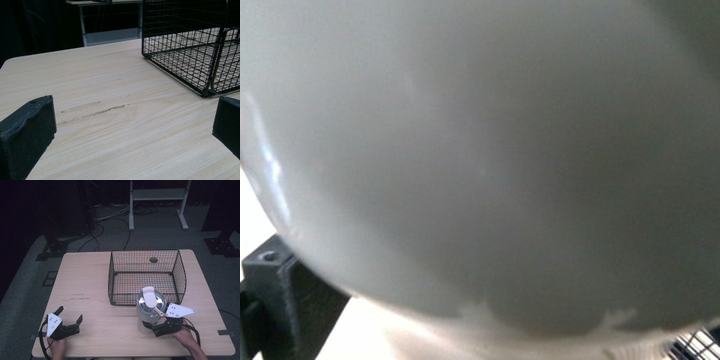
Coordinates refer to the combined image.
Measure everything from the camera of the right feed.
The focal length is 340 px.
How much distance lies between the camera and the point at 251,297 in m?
0.06

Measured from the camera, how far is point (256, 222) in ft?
0.86

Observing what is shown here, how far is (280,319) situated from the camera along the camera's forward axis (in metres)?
0.06

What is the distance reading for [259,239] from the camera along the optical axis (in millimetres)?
248

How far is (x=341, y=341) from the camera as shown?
0.601 ft
